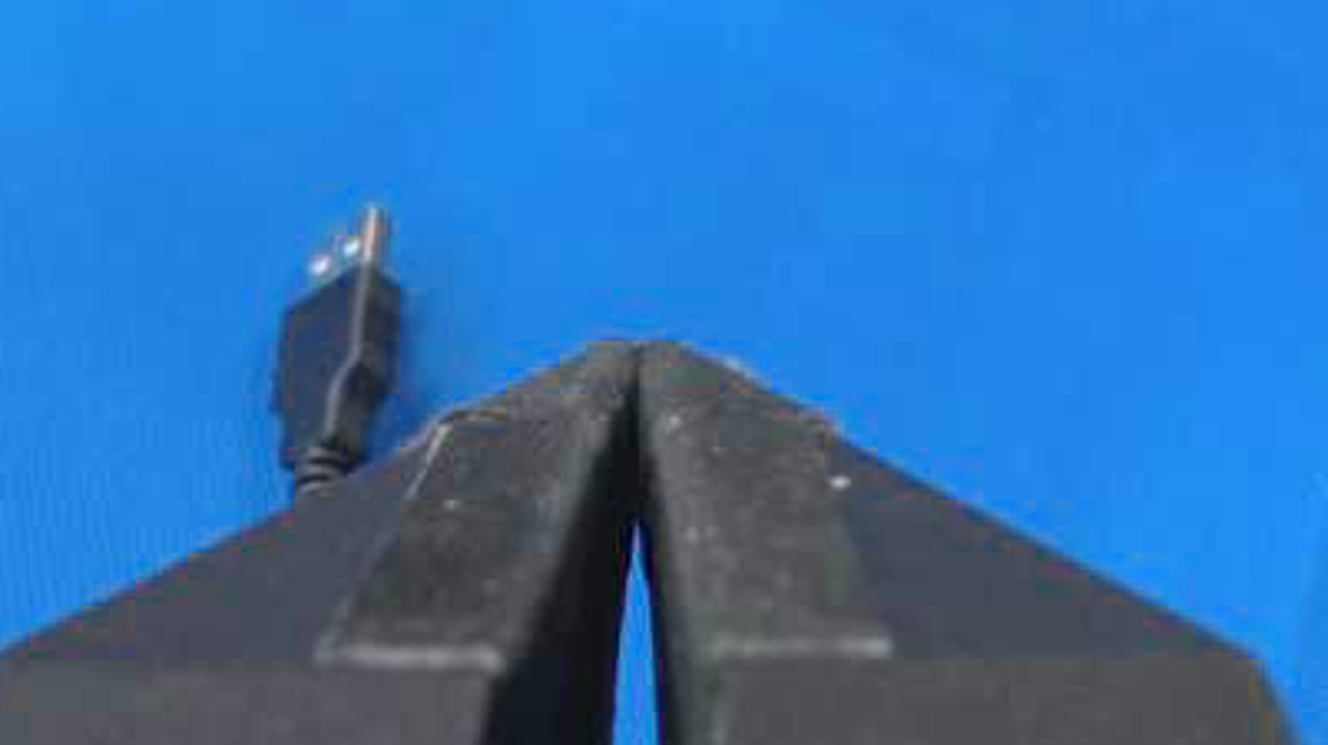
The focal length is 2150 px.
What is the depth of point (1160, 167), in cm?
34.5
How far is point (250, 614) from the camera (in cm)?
8.8
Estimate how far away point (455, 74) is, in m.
0.33
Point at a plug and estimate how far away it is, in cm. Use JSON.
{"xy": [339, 362], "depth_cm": 27.3}
